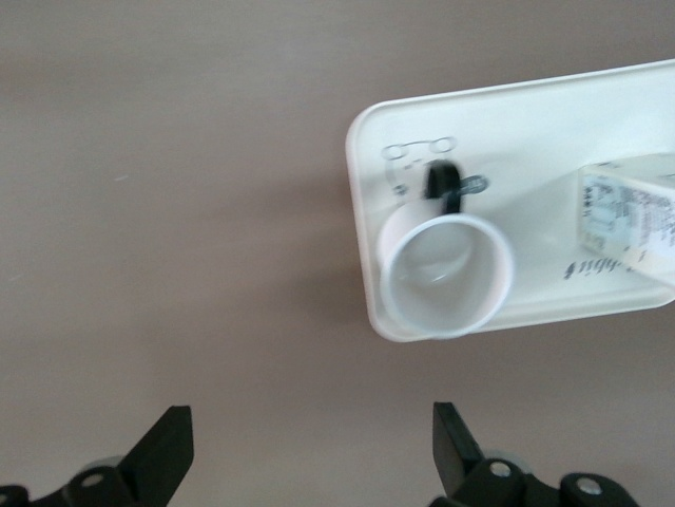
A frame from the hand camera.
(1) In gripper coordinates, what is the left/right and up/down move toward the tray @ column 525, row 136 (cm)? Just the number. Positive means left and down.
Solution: -16.6, -14.8
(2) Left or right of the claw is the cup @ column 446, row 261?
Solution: right
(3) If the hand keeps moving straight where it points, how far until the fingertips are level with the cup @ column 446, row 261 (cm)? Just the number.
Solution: 22.0
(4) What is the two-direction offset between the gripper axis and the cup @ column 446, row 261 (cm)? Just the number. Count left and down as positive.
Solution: -10.8, -4.0
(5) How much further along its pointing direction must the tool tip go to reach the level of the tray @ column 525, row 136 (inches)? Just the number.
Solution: 7.6
